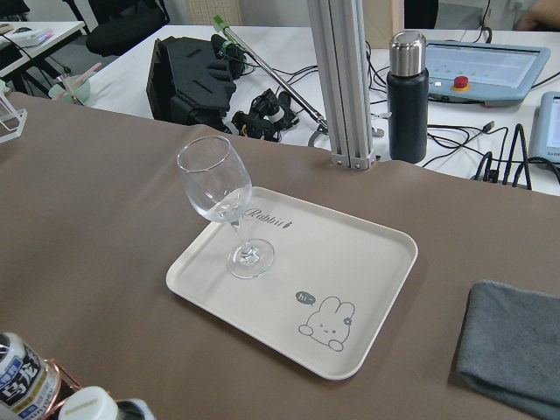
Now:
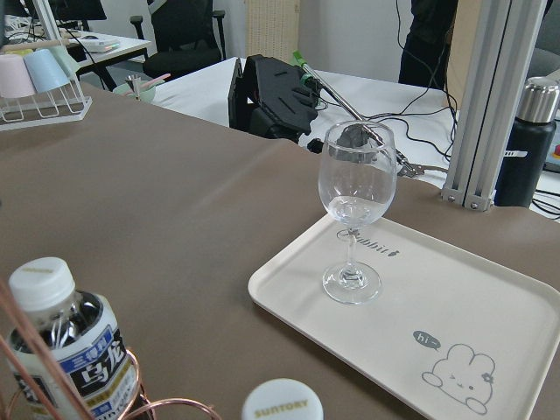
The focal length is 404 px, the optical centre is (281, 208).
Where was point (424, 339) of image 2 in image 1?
[303, 298]
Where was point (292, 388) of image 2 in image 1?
[89, 396]
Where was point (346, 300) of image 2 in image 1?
[246, 275]
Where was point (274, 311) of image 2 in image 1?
[186, 297]
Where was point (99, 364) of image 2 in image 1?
[14, 383]
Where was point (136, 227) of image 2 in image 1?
[76, 240]
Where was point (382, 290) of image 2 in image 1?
[275, 261]
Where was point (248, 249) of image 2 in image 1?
[169, 243]
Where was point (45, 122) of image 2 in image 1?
out of view
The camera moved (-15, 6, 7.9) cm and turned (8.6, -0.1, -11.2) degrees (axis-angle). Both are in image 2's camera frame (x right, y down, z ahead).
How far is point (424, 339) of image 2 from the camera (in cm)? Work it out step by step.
Match in image 1: (303, 298)
Lens distortion: small
Without the rotation = (303, 298) rotated by (-8.6, 0.1, 11.2) degrees = (280, 367)
Shift in x = 280 - 424 = -144 px
Pixels from centre = 280 - 281 = -1 px
Depth = (focal length * move right - pixels from centre * move ahead) / shift = (404 * (-15) - (-1) * 7.9) / (-144) = (-6060 - (-7.9)) / (-144) = -6052.1 / (-144) = 42.0 cm
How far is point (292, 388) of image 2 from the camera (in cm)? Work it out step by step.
Match in image 1: (89, 396)
Lens distortion: small
Without the rotation = (89, 396) rotated by (-8.6, 0.1, 11.2) degrees = (33, 429)
Shift in x = 33 - 292 = -259 px
Pixels from centre = 33 - 281 = -248 px
Depth = (focal length * move right - pixels from centre * move ahead) / shift = (404 * (-15) - (-248) * 7.9) / (-259) = (-6060 - (-1959.2)) / (-259) = -4100.8 / (-259) = 15.8 cm
